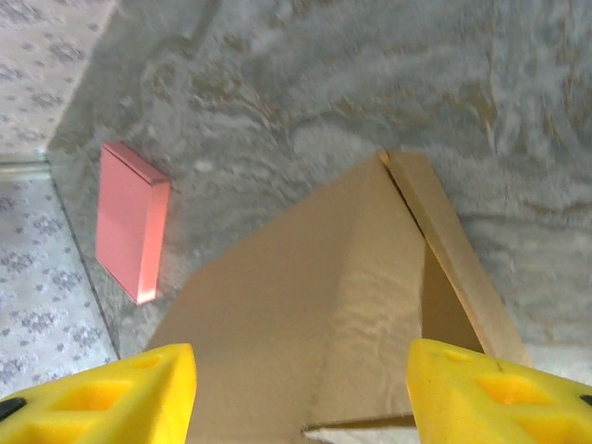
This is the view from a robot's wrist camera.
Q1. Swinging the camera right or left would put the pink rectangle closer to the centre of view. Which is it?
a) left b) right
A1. a)

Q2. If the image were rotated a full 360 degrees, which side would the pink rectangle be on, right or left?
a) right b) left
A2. b)

